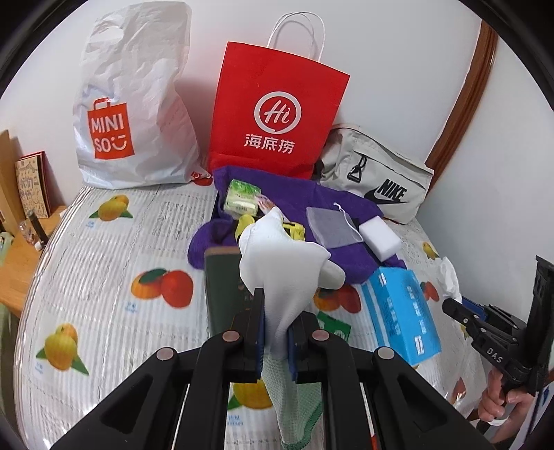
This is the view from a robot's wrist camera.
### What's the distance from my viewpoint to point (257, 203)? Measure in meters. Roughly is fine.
~0.34 meters

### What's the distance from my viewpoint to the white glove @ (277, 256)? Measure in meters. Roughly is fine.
~0.11 meters

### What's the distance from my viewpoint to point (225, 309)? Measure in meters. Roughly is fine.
~0.18 meters

